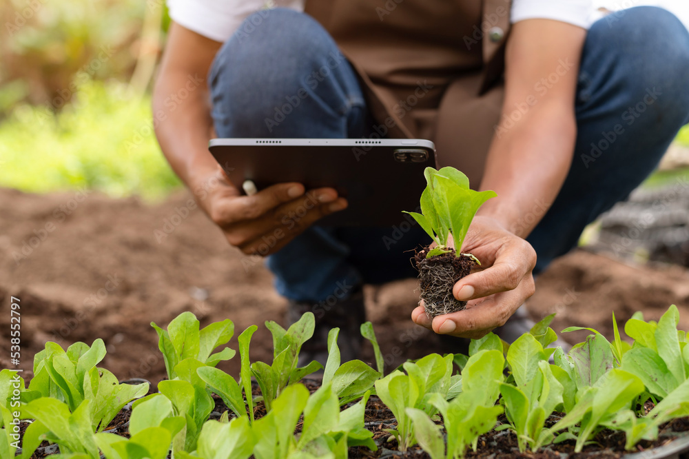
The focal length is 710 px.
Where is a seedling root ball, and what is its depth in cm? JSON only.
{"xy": [441, 280], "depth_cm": 66.0}
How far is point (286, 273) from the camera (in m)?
1.13
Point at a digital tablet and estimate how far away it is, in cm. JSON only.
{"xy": [339, 169], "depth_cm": 83.5}
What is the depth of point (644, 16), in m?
0.98
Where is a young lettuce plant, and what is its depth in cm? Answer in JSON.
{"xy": [442, 225], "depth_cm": 65.4}
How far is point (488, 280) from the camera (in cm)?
63.2
